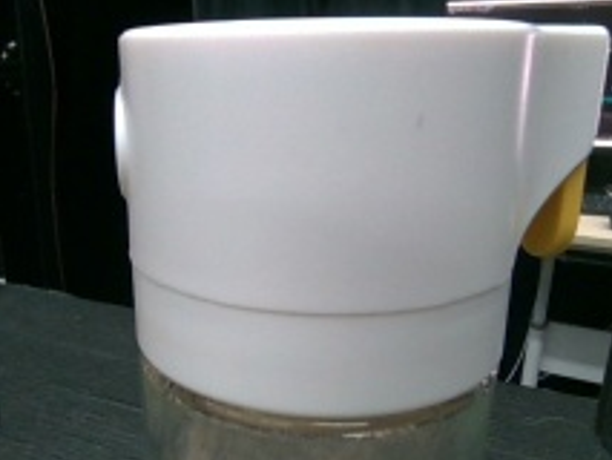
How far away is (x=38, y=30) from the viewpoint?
38.63 inches

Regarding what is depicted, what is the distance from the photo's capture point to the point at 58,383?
22.1cm

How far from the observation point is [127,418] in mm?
203

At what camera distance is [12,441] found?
0.611 feet

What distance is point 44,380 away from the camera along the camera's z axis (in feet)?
0.73

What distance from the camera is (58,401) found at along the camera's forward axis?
0.688 feet

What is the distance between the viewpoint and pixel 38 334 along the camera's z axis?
0.26 m

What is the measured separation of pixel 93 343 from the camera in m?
0.25

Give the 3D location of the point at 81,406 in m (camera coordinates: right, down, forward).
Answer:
(-0.078, 0.061, 0.207)

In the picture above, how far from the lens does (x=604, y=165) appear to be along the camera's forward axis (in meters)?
2.32
